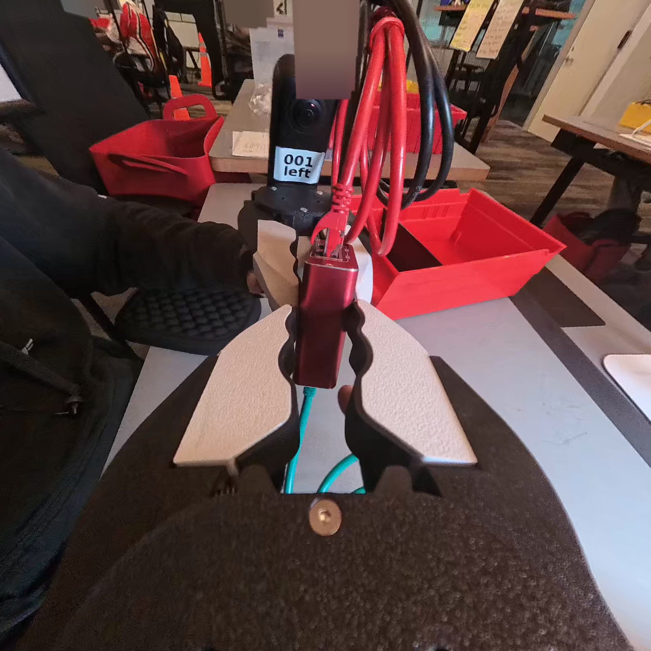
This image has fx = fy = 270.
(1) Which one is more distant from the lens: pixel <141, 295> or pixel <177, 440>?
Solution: pixel <141, 295>
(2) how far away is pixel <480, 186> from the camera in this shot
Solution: about 280.0 centimeters
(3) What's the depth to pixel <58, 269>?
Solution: about 31.2 centimeters
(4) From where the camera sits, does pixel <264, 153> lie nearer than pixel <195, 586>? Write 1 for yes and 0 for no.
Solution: 0
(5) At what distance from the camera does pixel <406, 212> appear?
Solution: about 50.9 centimeters
